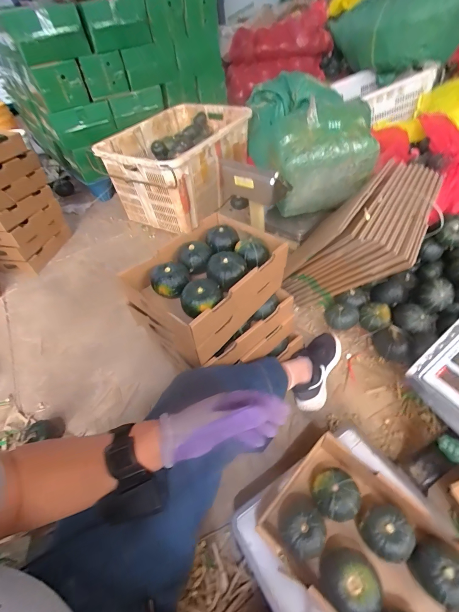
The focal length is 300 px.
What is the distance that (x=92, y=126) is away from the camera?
150.9cm

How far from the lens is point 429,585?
1.487 ft

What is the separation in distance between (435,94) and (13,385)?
7.184 ft

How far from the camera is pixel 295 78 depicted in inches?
60.14

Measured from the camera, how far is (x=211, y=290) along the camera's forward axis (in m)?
0.567

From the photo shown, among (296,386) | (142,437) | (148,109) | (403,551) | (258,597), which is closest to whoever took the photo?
(142,437)

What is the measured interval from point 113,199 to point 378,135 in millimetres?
1245

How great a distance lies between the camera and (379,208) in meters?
0.853

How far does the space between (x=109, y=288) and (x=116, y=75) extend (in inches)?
36.18

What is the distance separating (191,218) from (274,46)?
1363 millimetres

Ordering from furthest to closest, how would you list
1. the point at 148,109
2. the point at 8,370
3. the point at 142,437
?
the point at 148,109 > the point at 8,370 > the point at 142,437

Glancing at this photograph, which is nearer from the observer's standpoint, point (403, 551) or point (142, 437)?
point (142, 437)

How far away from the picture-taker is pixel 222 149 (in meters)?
1.382

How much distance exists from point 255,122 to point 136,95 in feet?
1.881

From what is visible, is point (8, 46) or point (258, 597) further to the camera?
point (8, 46)

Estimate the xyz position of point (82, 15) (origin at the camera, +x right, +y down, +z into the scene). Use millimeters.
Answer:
(-464, -918, 942)

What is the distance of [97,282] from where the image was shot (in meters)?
1.158

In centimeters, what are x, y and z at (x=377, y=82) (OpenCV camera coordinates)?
(86.8, -131.3, 175.0)

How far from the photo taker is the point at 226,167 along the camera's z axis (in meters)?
1.068

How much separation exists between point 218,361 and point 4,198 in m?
1.012

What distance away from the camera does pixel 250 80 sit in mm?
1867

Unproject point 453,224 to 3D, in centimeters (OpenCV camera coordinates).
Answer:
(68.8, -25.1, 91.4)

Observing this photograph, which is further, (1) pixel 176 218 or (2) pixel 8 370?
(1) pixel 176 218
